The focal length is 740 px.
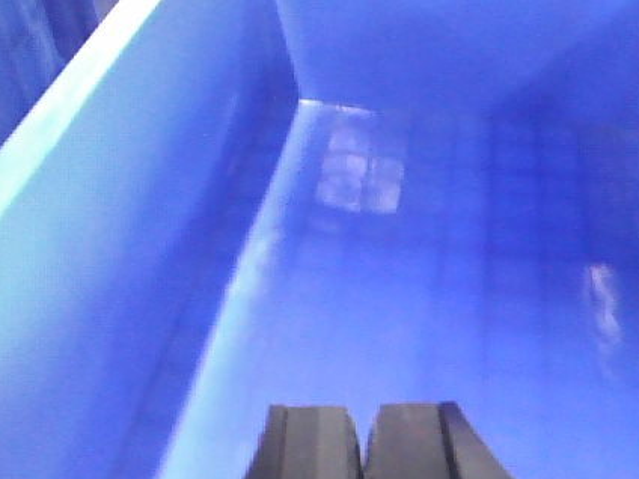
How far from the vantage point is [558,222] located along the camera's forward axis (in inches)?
19.76

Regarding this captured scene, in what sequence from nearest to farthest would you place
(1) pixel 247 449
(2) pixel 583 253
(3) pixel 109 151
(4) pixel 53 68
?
1. (3) pixel 109 151
2. (1) pixel 247 449
3. (2) pixel 583 253
4. (4) pixel 53 68

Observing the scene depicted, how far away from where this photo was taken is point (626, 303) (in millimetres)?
448

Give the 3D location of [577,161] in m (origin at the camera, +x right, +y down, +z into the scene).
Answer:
(0.193, -0.058, 0.549)

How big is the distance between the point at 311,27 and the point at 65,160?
305mm

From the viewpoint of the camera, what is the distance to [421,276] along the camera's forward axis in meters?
0.470

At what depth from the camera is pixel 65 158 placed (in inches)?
12.28

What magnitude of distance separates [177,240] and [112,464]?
13.2cm

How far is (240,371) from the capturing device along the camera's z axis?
1.377 ft

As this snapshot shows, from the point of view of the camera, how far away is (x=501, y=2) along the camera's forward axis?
0.528 m

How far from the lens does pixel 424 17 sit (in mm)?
547

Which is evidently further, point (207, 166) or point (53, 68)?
point (53, 68)

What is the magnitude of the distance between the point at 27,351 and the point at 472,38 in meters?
0.391

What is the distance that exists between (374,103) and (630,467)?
344 millimetres

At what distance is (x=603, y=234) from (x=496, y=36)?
0.166 m

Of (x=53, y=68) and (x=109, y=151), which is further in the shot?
(x=53, y=68)

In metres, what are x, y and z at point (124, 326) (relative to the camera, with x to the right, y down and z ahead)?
(-0.098, 0.044, 0.380)

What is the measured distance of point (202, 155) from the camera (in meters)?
0.478

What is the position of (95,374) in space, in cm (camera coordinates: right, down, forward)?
(-10.4, 6.3, 35.4)

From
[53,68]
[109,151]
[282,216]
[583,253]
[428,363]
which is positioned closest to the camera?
[109,151]

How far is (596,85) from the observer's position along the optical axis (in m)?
0.554

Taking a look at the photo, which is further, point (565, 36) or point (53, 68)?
point (53, 68)

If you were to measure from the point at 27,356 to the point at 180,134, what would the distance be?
17.9 cm
